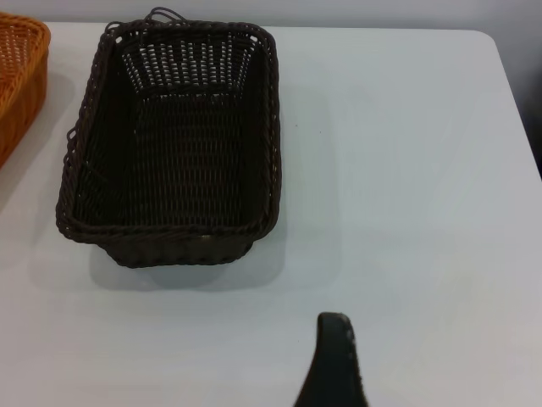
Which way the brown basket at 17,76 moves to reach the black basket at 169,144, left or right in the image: right.
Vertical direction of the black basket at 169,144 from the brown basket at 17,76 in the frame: down
